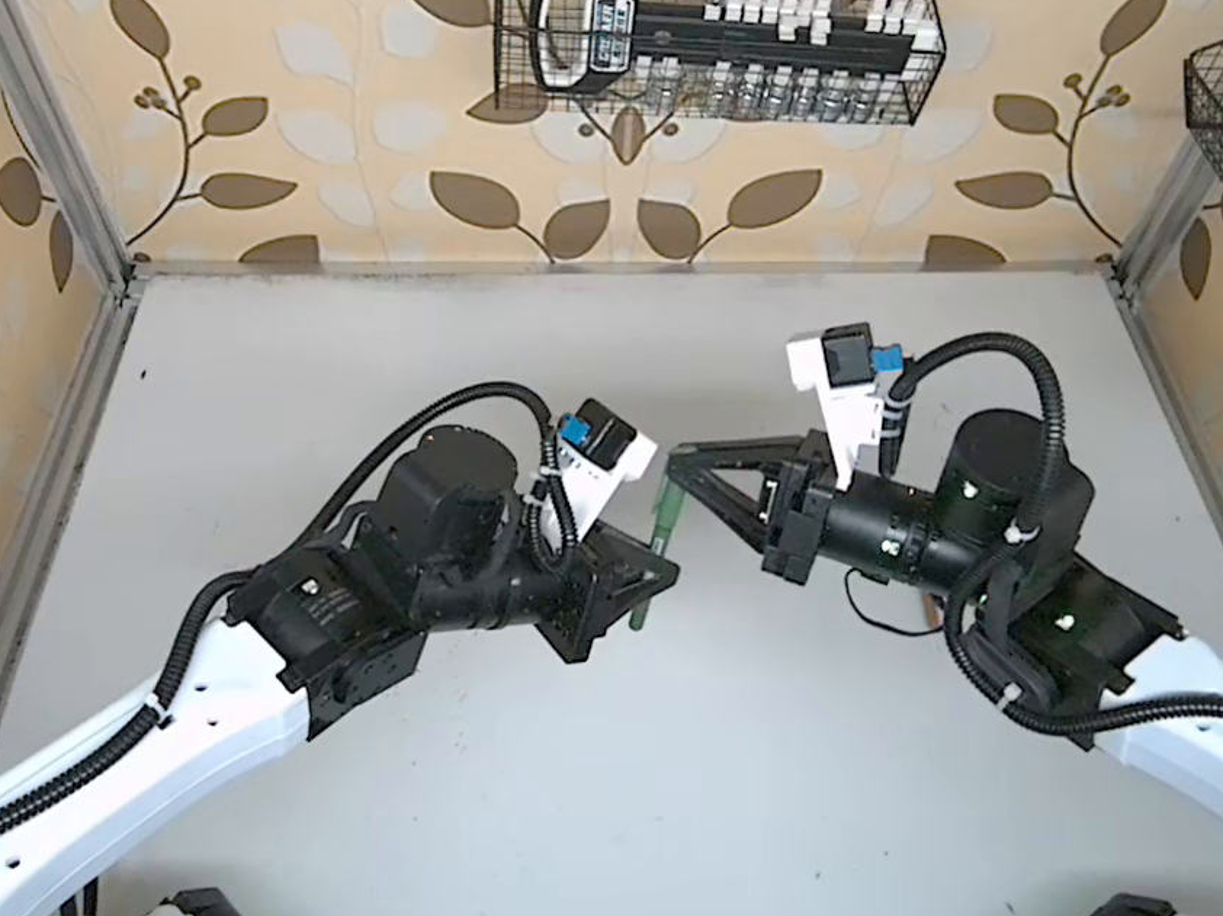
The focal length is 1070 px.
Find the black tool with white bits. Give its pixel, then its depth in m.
(591, 32), 0.852 m
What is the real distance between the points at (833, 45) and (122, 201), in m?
0.792
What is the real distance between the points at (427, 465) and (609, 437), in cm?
11.8
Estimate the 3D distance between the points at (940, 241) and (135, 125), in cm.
89.1
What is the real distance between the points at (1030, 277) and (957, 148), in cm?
19.1
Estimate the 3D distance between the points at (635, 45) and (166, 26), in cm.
47.8
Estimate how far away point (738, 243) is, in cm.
123.0
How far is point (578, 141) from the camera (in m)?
1.123
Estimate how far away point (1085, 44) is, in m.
1.041
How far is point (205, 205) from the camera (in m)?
1.193
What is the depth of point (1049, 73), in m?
1.067
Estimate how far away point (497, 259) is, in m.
1.245
